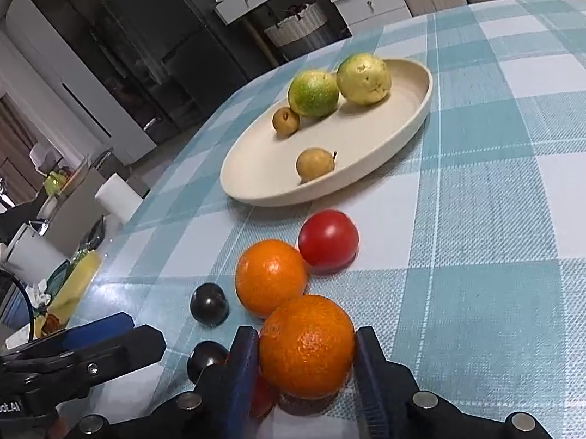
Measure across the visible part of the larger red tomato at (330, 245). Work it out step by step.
Physical size: about 3.2 cm
Endpoints: (314, 213), (342, 269)
Size in pixels = sqrt((342 - 314)^2 + (269 - 213)^2) = 63 px
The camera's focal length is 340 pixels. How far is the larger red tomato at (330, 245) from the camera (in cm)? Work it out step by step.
Distance from the camera = focal length * physical size / size in pixels = 340 * 3.2 / 63 = 17.3 cm
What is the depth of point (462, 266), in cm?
14.2
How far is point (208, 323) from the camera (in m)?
0.20
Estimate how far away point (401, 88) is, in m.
0.26
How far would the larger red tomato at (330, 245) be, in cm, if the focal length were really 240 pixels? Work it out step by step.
Distance from the camera = focal length * physical size / size in pixels = 240 * 3.2 / 63 = 12.2 cm
